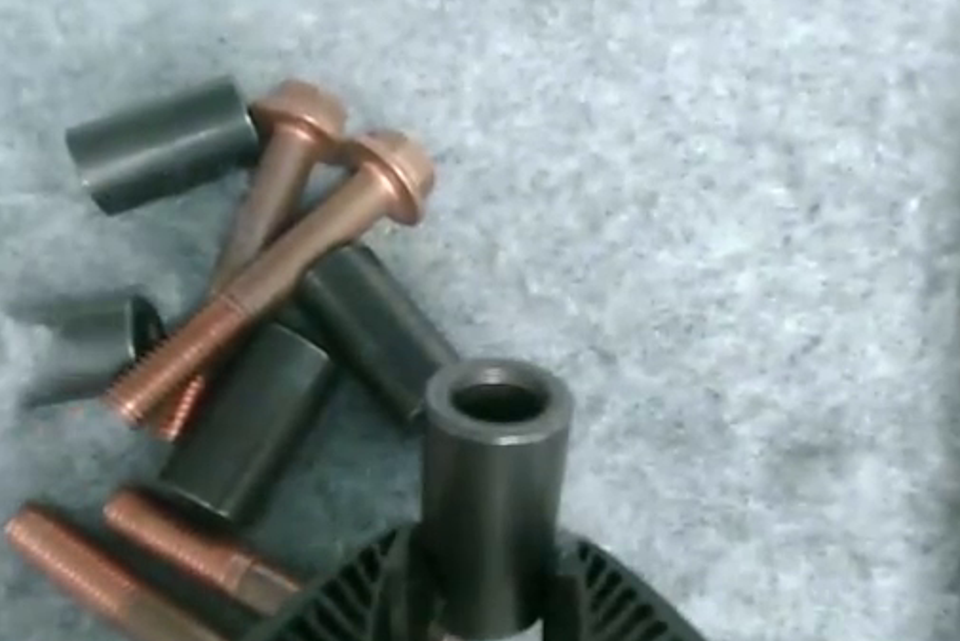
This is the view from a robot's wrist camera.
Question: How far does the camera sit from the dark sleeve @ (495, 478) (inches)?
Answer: 4.2 in

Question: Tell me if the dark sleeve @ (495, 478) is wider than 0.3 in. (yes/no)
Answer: Yes

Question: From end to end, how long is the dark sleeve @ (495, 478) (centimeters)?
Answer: 4.1 cm

